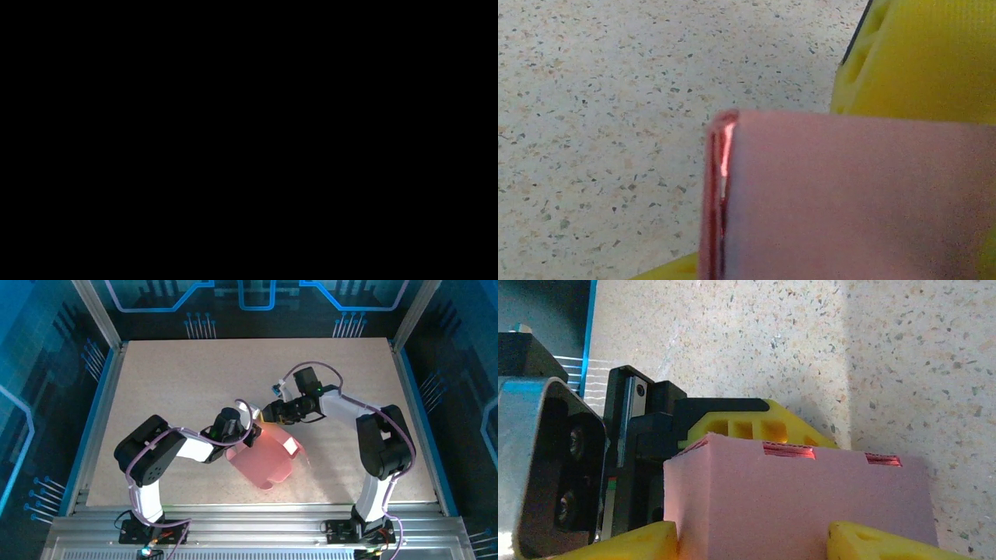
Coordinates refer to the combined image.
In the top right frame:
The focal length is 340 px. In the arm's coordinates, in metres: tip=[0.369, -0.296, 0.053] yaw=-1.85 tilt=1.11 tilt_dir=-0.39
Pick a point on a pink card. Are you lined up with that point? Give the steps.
Pink card: pixel (848, 231)
Spot straight below the gripper: (722, 269)
Offset right in the picture ≈ 0.008 m
Offset up in the picture ≈ -0.008 m (as if seen from straight overhead; perspective puts the point's pixel above the landing spot)
Picture right, in the arm's axes = (cos(yaw), sin(yaw)) = (cos(-1.85), sin(-1.85)) = (-0.276, -0.961)
Picture up, in the arm's axes = (-sin(yaw), cos(yaw)) = (0.961, -0.276)
Move = offset right × picture right + offset up × picture up = 0.008 × (-0.276, -0.961) + (-0.008) × (0.961, -0.276) = (-0.010, -0.005) m
Target = tip + move = (0.369, -0.296) + (-0.010, -0.005) = (0.359, -0.301) m
Length of the move = √((-0.010)² + (-0.005)²) = 0.011 m
Lined up (within 0.02 m)? 0.011 < 0.02, so yes
